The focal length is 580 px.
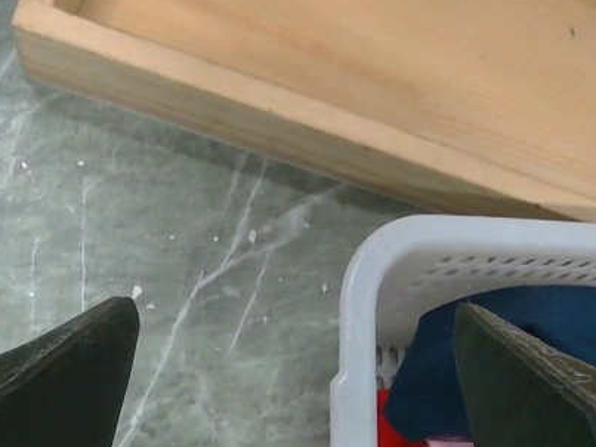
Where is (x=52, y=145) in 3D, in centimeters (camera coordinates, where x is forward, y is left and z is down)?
(29.4, 12.4, -3.9)

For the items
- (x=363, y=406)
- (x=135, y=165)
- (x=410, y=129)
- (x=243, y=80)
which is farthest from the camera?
(x=410, y=129)

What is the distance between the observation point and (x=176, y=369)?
286 mm

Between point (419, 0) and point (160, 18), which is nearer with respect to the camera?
point (160, 18)

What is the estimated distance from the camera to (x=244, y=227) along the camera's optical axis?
1.033 feet

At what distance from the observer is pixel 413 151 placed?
0.980ft

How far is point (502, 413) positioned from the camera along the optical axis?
116 mm

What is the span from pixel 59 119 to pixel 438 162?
0.644 feet

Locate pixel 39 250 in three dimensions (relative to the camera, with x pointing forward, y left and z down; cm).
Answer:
(28.0, 12.6, 1.3)

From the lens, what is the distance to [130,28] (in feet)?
1.037

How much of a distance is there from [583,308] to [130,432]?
0.221 meters

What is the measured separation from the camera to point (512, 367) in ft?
0.367

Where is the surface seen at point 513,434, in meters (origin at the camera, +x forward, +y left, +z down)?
(0.110, -0.042, 0.041)

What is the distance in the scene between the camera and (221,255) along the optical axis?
0.307 meters

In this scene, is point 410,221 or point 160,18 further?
point 160,18

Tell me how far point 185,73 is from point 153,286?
106mm

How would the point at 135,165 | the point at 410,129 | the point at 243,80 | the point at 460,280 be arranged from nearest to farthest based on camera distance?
the point at 460,280 → the point at 243,80 → the point at 135,165 → the point at 410,129

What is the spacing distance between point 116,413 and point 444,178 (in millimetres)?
222

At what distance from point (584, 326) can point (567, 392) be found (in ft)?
0.637

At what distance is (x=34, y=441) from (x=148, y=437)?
19.3 centimetres

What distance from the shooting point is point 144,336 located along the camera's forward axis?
285mm

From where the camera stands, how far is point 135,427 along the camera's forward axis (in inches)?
10.79
